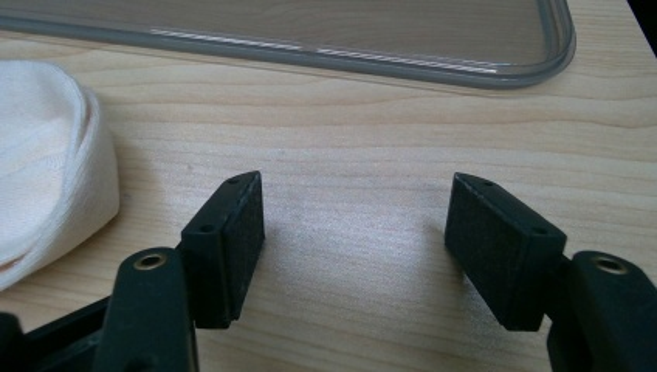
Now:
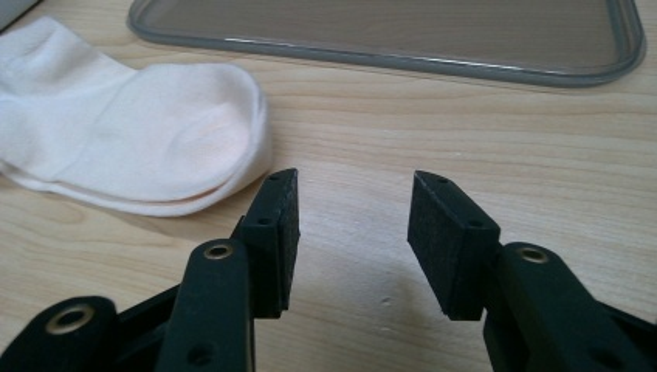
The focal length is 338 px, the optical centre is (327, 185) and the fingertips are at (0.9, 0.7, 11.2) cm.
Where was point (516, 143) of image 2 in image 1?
[440, 162]
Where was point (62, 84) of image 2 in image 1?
out of view
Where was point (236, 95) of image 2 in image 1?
[67, 109]
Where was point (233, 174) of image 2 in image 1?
[41, 235]
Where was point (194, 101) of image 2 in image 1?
[11, 116]
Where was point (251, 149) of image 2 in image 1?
[68, 193]
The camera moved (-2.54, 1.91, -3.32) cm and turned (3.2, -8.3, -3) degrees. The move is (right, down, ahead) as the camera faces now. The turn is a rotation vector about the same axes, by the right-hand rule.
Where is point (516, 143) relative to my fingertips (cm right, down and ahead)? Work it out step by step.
Match in image 1: (440, 162)
Lens distortion: small
Without the rotation = (440, 162) rotated by (-3.2, 8.3, 3) degrees = (498, 188)
Disparity in y = 188 - 143 = 45 px
Pixels from centre = 188 - 185 = 3 px
Depth = (focal length * move down - pixels from centre * move ahead) / disparity = (338 * 1.91 - 3 * (-3.32)) / 45 = (645.58 - (-9.96)) / 45 = 655.54 / 45 = 14.6 cm
Right of the camera = (x - centre x) * depth / focal length = (516 - 327) * 14.6 / 338 = 8.2 cm
Down from the camera = (y - centre y) * depth / focal length = (143 - 185) * 14.6 / 338 = -1.8 cm
Offset = (right, down, depth) - fingertips = (8.2, -1.8, 14.6) - (0.9, 0.7, 11.2) = (7.3, -2.5, 3.4) cm
Between the fingers? no
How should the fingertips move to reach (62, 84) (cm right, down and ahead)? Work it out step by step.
Match in image 1: out of view, so can't triangulate
Depth ~ 19.2 cm
Right of the camera ~ -15.2 cm
Down from the camera ~ -5.8 cm
Offset = (right, down, depth) - fingertips = (-15.2, -5.8, 19.2) - (0.9, 0.7, 11.2) = (-16.1, -6.5, 8.0) cm
Between the fingers? no
